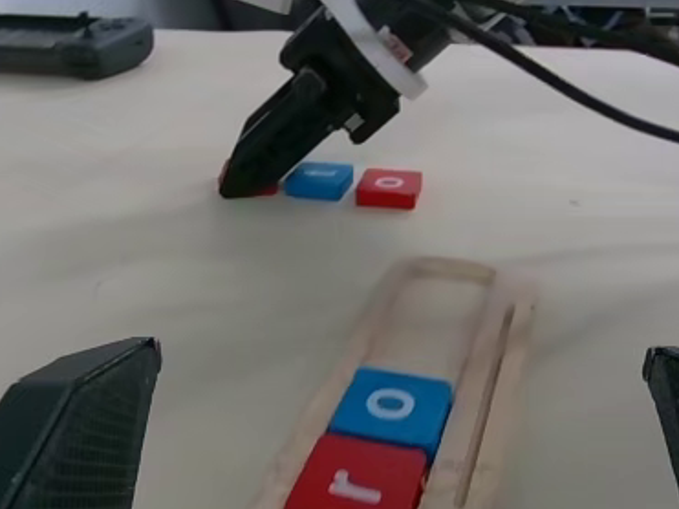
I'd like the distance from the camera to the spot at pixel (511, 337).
about 26.6 cm

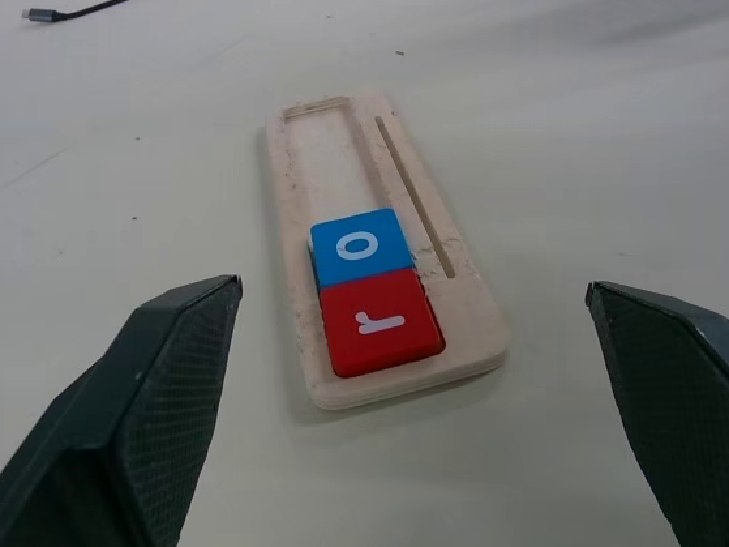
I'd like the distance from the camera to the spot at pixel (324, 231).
about 19.9 cm

